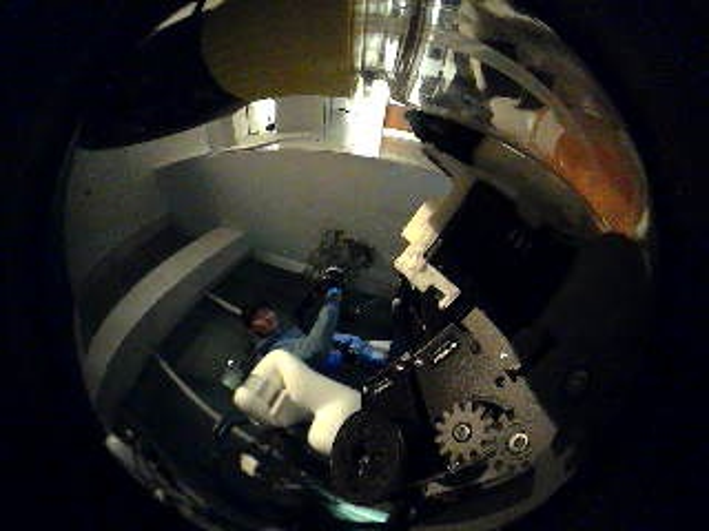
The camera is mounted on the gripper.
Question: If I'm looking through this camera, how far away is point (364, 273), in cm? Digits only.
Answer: 231.3

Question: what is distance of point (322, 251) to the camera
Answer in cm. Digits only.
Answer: 206.2

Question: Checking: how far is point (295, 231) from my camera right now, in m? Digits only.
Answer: 2.216

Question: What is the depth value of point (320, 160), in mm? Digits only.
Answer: 1593

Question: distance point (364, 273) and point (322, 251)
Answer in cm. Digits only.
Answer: 66.8

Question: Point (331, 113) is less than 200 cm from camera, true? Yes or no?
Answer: No

